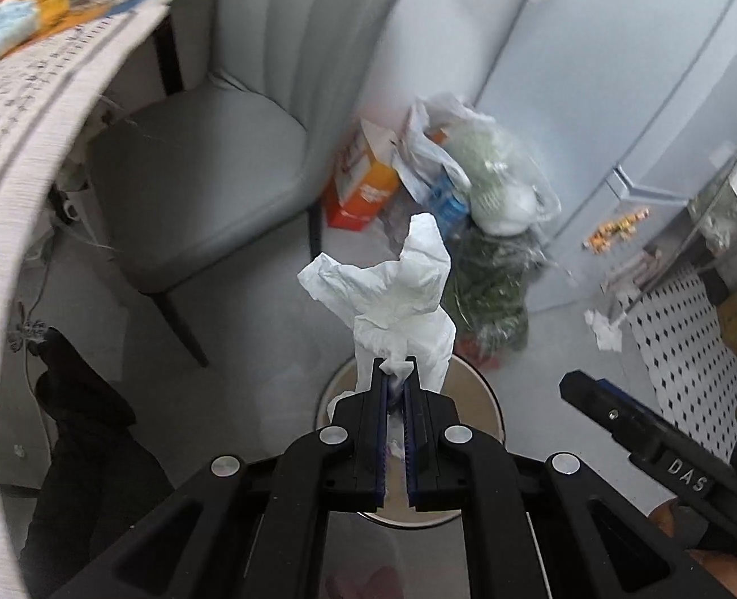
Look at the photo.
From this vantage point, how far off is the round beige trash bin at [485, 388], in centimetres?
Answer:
43.8 cm
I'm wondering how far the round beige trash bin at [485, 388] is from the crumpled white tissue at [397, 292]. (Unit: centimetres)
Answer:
36.2 cm
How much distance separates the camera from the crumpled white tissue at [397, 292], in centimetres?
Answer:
13.0 cm
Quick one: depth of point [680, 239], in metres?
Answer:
0.861 m
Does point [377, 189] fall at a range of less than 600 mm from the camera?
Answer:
No
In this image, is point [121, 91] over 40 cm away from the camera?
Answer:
Yes
